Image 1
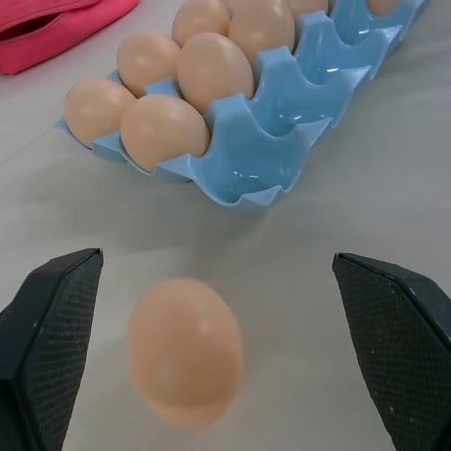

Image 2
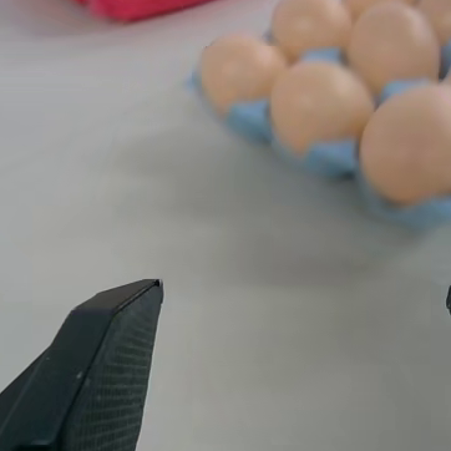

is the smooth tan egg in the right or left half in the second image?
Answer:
Right
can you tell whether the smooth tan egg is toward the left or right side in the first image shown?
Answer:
Left
